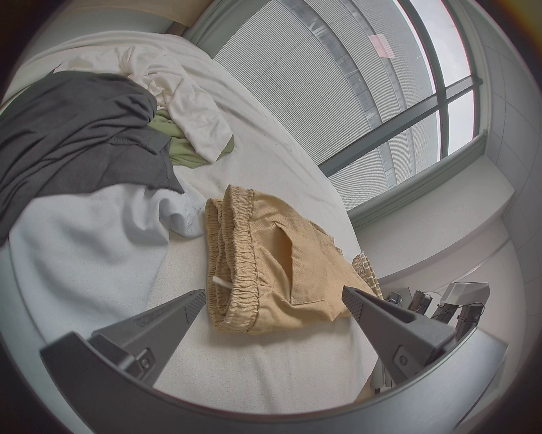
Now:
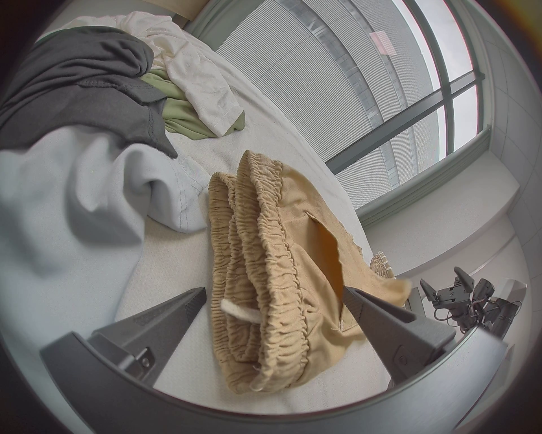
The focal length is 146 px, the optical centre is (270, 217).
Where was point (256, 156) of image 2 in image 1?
[235, 189]
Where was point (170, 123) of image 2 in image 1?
[175, 158]
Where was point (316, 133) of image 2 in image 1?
[309, 137]
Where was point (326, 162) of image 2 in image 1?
[322, 163]
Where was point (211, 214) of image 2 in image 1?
[207, 225]
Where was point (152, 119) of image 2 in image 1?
[165, 165]
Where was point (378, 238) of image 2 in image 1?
[373, 237]
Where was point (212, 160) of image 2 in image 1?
[206, 184]
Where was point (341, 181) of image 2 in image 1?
[337, 181]
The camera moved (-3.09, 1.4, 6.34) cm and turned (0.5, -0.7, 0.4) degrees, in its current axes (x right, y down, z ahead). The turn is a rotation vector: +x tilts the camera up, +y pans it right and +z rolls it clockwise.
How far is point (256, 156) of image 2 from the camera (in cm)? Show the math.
Match in image 1: (235, 189)
Lens distortion: small
Corrected for the turn = (235, 189) rotated by (-0.5, 0.7, -0.4) degrees = (237, 191)
Disparity in y = 191 - 156 = 35 px
Pixels from centre = 191 - 217 = -26 px
Depth = (focal length * move down - pixels from centre * move ahead) / disparity = (146 * 1.4 - (-26) * 6.34) / 35 = (204.4 - (-164.84)) / 35 = 369.24 / 35 = 10.5 cm
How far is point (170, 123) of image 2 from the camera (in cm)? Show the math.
Match in image 1: (175, 158)
Lens distortion: too large to triangulate
Estimated depth: about 10.9 cm
